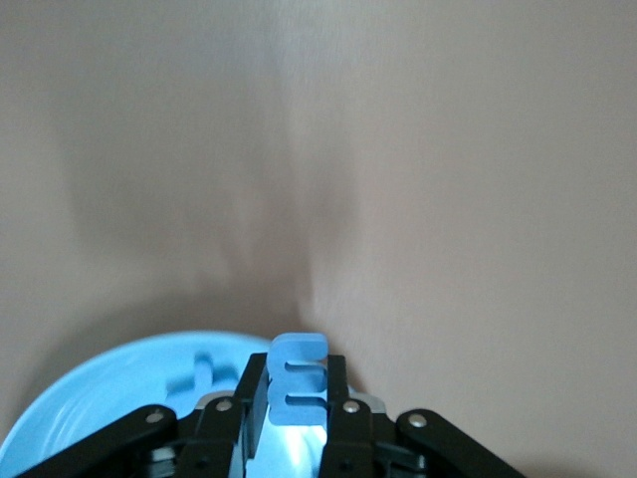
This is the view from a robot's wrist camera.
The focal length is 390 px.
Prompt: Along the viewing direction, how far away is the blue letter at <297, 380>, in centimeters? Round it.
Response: about 14 centimeters

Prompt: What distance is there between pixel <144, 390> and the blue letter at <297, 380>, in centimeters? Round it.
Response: about 10 centimeters

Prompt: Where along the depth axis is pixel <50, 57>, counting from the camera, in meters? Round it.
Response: about 0.17 meters

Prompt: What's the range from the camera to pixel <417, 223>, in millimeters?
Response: about 206 millimeters

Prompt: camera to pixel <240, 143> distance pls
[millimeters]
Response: about 189 millimeters

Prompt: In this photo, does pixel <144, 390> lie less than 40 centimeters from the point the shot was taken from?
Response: yes

